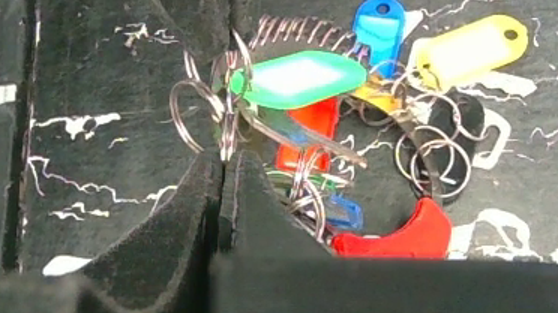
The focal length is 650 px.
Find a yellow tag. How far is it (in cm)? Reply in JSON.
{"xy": [473, 50], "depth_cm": 27.6}
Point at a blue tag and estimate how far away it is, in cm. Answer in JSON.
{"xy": [380, 14], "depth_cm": 28.9}
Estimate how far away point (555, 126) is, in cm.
26.5
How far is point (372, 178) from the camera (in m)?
0.271
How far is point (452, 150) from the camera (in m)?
0.268
